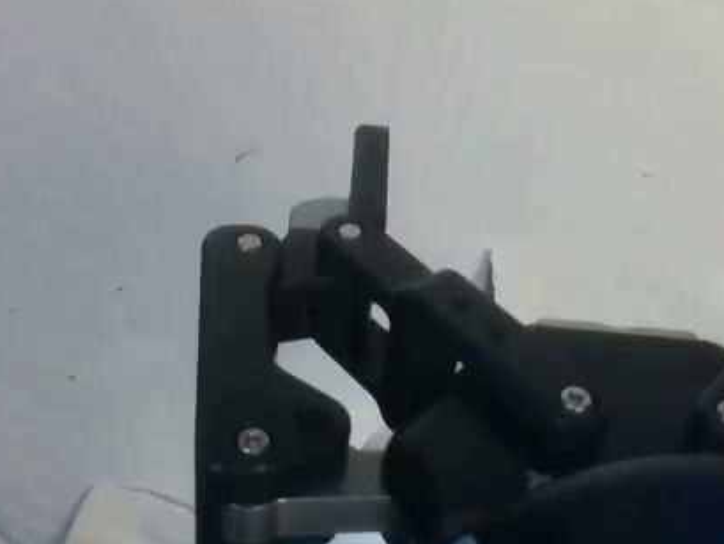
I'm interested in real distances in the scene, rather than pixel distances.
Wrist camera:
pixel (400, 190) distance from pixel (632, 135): 133 millimeters
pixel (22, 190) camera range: 629 millimeters
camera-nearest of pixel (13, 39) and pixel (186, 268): pixel (13, 39)
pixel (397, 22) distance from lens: 554 millimeters
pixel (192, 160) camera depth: 612 millimeters
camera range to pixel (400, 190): 616 millimeters
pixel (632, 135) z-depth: 588 millimeters
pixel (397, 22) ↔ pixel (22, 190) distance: 236 millimeters
